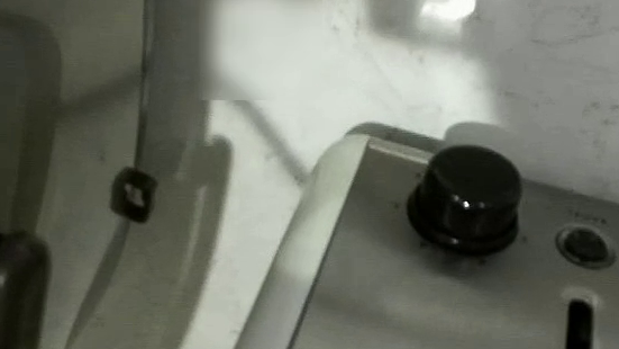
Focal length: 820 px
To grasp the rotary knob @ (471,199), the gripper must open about 3 centimetres.
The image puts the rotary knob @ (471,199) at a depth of 20 centimetres.
